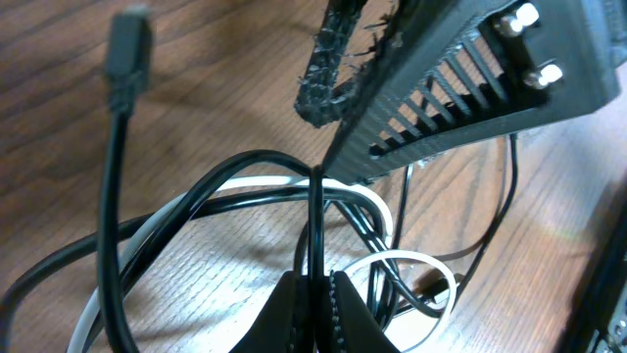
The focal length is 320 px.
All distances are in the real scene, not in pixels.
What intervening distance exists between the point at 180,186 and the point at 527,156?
11.95 inches

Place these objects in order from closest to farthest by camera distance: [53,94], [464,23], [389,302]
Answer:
[464,23], [53,94], [389,302]

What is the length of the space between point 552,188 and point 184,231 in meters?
0.338

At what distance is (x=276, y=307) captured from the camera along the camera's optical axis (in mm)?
70

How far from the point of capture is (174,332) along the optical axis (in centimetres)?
16.7

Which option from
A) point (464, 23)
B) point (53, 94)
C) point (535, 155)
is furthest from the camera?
point (535, 155)

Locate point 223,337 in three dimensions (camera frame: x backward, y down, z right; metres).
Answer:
(-0.178, 0.090, -0.052)

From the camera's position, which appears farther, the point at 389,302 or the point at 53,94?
the point at 389,302

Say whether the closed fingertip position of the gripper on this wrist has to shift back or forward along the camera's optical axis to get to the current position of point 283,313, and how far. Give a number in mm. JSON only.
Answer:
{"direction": "back", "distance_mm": 27}

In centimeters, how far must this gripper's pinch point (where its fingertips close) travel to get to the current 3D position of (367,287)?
13.0

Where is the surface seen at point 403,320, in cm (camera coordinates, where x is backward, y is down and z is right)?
(-22.9, 10.4, 6.3)

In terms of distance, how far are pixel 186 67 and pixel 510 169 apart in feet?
0.916

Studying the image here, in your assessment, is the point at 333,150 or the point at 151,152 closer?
the point at 333,150

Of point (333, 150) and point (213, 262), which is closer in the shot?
point (333, 150)

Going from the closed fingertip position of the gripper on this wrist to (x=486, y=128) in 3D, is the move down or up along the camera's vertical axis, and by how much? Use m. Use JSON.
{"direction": "up", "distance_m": 0.048}

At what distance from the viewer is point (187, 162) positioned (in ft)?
0.570

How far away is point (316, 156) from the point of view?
0.678ft

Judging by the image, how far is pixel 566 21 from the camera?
0.067 metres

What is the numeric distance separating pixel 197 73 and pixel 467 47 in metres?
0.148

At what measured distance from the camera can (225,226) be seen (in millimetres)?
181

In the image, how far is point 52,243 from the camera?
0.483ft

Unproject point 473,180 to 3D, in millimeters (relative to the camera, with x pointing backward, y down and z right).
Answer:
(-268, 4, 133)

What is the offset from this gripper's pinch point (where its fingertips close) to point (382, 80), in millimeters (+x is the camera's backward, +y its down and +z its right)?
(15, -58, 18)

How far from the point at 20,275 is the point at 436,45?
0.190 m

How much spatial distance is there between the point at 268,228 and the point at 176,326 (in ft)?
0.231

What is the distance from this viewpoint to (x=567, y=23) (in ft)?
0.221

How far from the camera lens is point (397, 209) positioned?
0.232m
